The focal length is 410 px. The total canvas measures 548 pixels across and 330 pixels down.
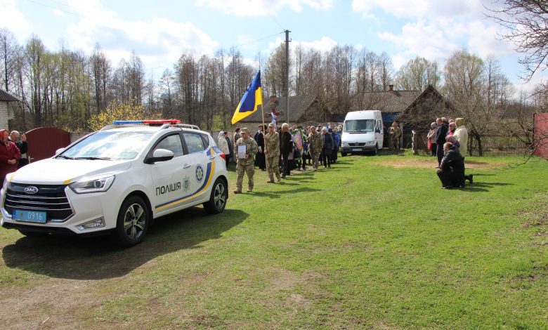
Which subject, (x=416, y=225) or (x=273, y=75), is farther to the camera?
(x=273, y=75)

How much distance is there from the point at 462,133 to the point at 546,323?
9.49m

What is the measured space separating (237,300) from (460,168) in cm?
863

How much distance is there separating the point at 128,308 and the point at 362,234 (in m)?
3.78

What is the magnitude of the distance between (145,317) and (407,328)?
7.85ft

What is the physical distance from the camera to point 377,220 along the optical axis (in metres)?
7.50

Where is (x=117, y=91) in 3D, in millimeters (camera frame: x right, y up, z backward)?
(-22914, 10762, -60812)

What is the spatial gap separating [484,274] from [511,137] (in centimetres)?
1885

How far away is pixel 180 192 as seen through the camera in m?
7.37

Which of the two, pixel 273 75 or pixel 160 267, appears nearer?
pixel 160 267

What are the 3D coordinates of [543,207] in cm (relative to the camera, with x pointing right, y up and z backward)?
(513, -81, -790)

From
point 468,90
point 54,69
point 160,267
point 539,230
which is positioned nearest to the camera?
point 160,267

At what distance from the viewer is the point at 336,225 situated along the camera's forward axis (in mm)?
7250

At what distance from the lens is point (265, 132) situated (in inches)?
669

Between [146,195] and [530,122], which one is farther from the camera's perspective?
[530,122]

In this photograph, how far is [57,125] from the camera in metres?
53.2

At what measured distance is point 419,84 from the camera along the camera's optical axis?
6750 centimetres

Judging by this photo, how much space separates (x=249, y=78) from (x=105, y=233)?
64643mm

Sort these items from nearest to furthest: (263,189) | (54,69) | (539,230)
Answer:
(539,230)
(263,189)
(54,69)

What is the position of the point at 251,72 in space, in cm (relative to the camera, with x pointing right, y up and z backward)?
(-364, 1521, -6831)

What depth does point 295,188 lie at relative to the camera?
11992 millimetres

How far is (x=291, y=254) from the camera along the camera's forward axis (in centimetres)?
567

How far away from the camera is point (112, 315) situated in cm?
395
